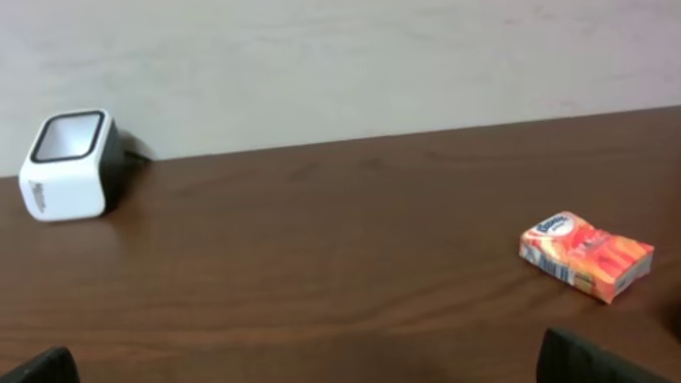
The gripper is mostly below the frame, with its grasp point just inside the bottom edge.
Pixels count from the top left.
fingers to the small orange packet forward along the gripper's axis: 219 mm
claw tip to the barcode distance: 324 mm
fingertip-to-small orange packet lateral offset: right: 214 mm
